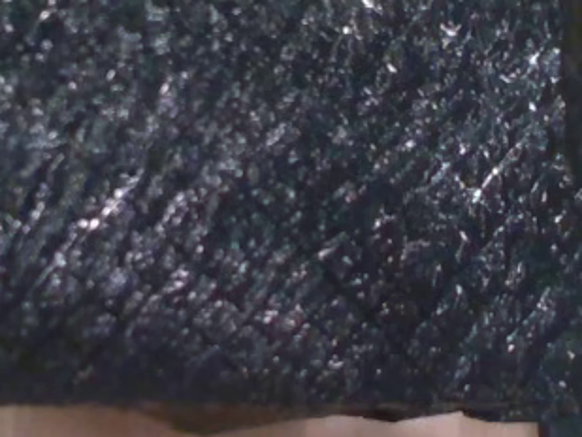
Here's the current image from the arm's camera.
- Depth of the spot at pixel 532,85 from the viewer? No need to be exact.
- about 25 cm
- I'd like the distance from the camera to the spot at pixel 215,202. No need to be exact.
- about 22 cm
- Report the point-to-point distance between the spot at pixel 532,85 and the spot at pixel 29,251. No need to be exact.
- about 11 cm
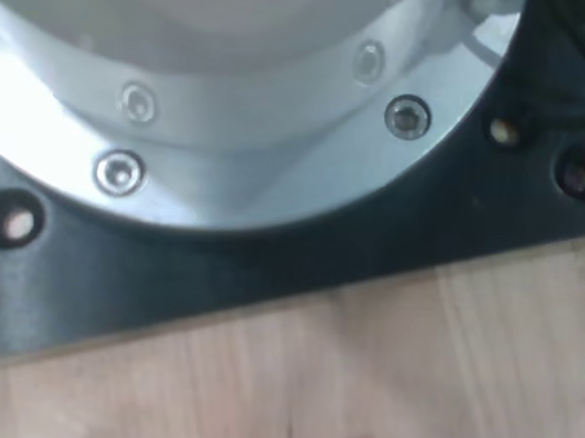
- Depth of the arm base plate at 261,264 from the viewer? No need to be exact.
- about 18 cm
- I'd like the distance from the camera to the spot at pixel 477,50. No need to be exact.
- about 18 cm
- Report the point-to-point distance between the arm base plate at 261,264 and the spot at pixel 412,51. No need to be exact.
- about 5 cm
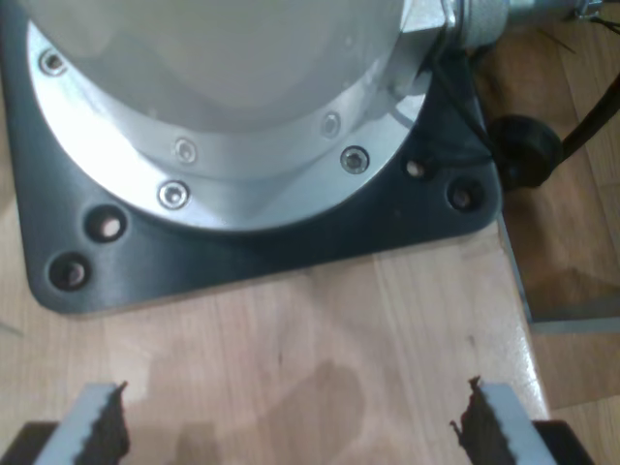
- Depth of the dark base plate at 291,242 from the viewer? No need to be exact.
- about 18 cm
- I'd like the distance from the camera to the spot at pixel 126,285. No need to be exact.
- about 18 cm
- Report the point-to-point distance between the spot at pixel 63,373 and the dark base plate at 291,242. No need to be exact.
- about 8 cm
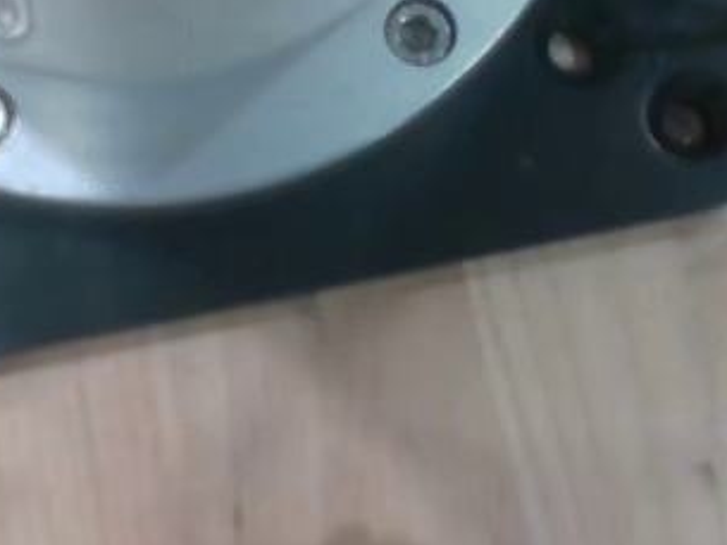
- Depth of the spot at pixel 117,422 from the viewer? No need to be exact.
- about 18 cm
- I'd like the distance from the camera to the spot at pixel 265,184. No need to be exact.
- about 17 cm
- Report the point-to-point distance between the dark square mounting plate at 263,213 and the spot at pixel 265,184. No need to be exact.
- about 1 cm
